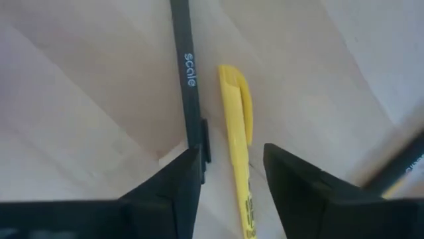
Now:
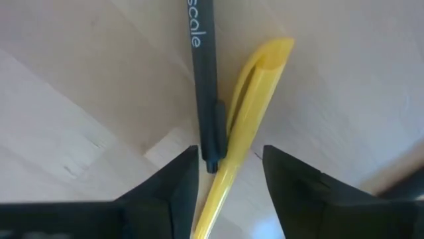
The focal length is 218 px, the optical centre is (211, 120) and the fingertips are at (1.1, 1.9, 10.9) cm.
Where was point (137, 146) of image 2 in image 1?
[154, 153]
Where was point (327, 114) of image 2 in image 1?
[299, 128]
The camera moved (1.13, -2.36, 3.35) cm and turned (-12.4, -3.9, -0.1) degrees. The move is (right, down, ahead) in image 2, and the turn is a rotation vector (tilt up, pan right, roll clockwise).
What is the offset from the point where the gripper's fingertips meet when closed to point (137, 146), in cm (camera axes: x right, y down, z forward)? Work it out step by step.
In image 1: (154, 153)
Lens distortion: small
Corrected for the turn = (154, 153) rotated by (12.4, 3.9, 0.1) degrees = (170, 105)
Parallax in y = 105 − 146 = -41 px
Pixels from centre = 105 − 120 = -15 px
Depth = (focal length × move down − pixels from centre × move ahead) / parallax = (218 × (-2.36) − (-15) × 3.35) / (-41) = (-514.48 − (-50.25)) / (-41) = -464.23 / (-41) = 11.3 cm
Right of the camera = (x − centre x) × depth / focal length = (137 − 211) × 11.3 / 218 = -3.8 cm
Down from the camera = (y − centre y) × depth / focal length = (146 − 120) × 11.3 / 218 = 1.3 cm
From the fingertips = (right, down, depth) − fingertips = (-3.8, 1.3, 11.3) − (1.1, 1.9, 10.9) = (-4.9, -0.6, 0.4) cm
Would closing now pinch that exact spot? maybe
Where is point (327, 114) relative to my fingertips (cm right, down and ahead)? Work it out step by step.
In image 1: (299, 128)
Lens distortion: small
Corrected for the turn = (299, 128) rotated by (12.4, 3.9, 0.1) degrees = (318, 80)
Parallax in y = 80 − 114 = -34 px
Pixels from centre = 80 − 120 = -40 px
Depth = (focal length × move down − pixels from centre × move ahead) / parallax = (218 × (-2.36) − (-40) × 3.35) / (-34) = (-514.48 − (-134)) / (-34) = -380.48 / (-34) = 11.2 cm
Right of the camera = (x − centre x) × depth / focal length = (327 − 211) × 11.2 / 218 = 6.0 cm
Down from the camera = (y − centre y) × depth / focal length = (114 − 120) × 11.2 / 218 = -0.3 cm
From the fingertips = (right, down, depth) − fingertips = (6.0, -0.3, 11.2) − (1.1, 1.9, 10.9) = (4.9, -2.2, 0.3) cm
Would closing now pinch that exact spot? no
